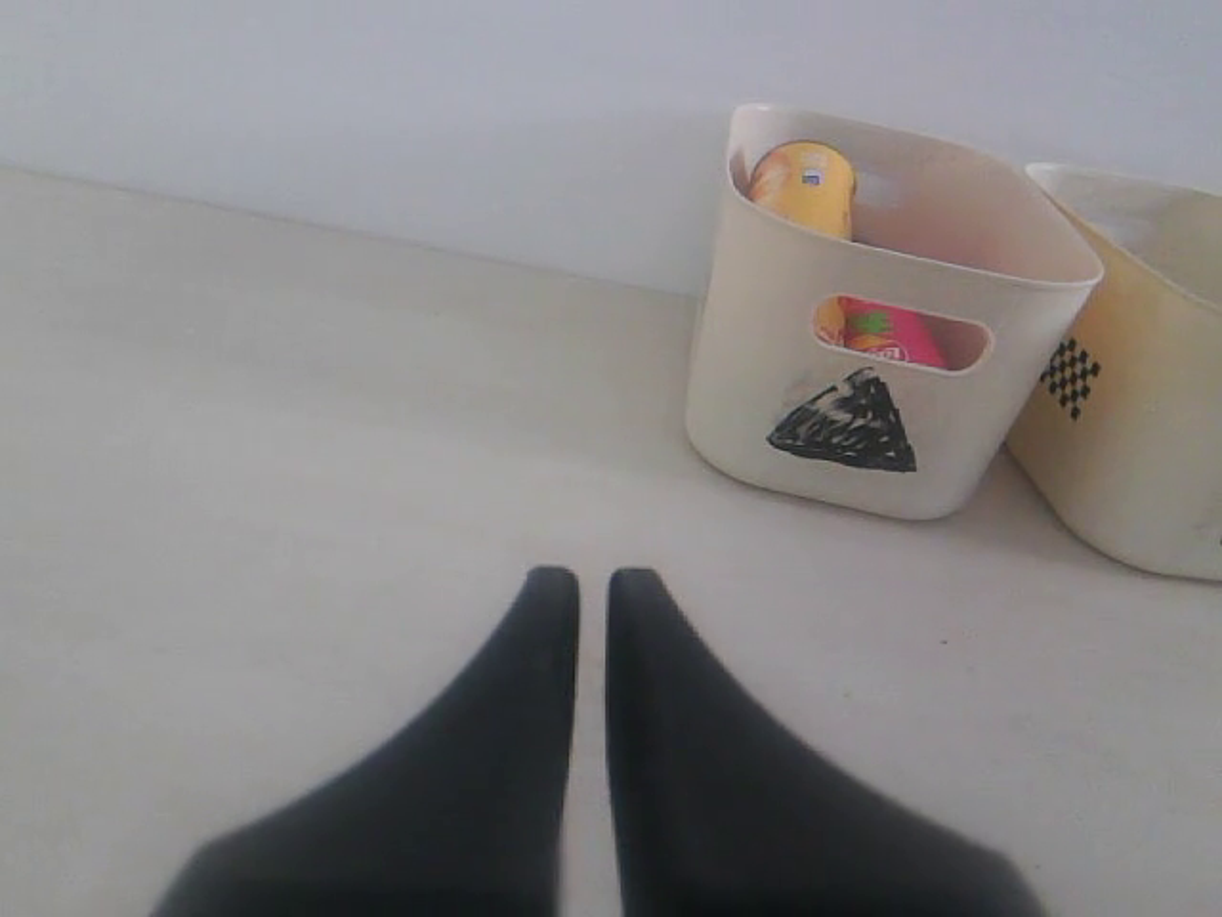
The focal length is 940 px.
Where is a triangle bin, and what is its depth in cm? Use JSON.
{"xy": [766, 384], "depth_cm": 44.6}
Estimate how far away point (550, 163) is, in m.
0.636
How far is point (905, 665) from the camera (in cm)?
39.4
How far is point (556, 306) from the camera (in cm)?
62.9
